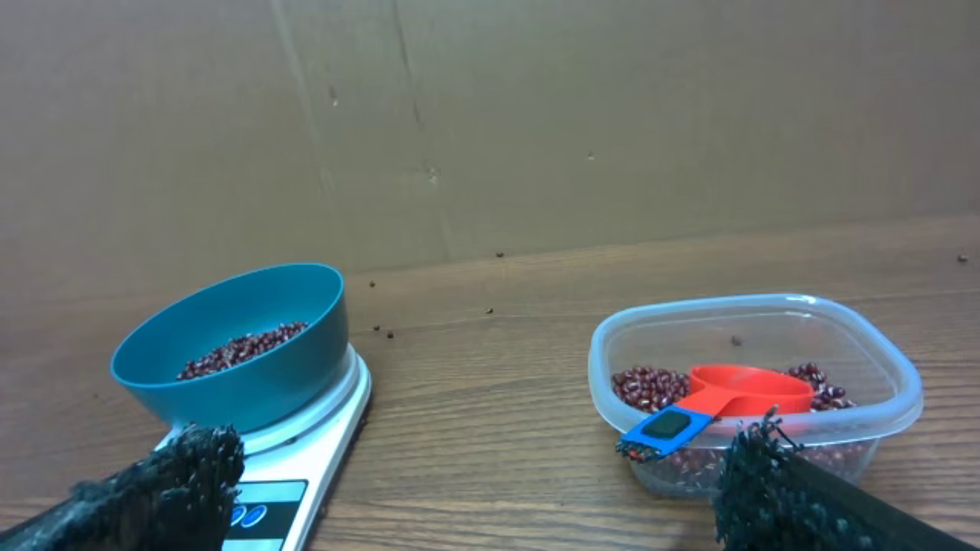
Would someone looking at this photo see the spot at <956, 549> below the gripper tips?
Yes
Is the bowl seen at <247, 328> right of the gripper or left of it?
Left
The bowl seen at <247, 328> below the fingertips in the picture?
No
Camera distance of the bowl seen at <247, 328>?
448 mm
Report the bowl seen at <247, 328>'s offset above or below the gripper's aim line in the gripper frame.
Down by 160 mm
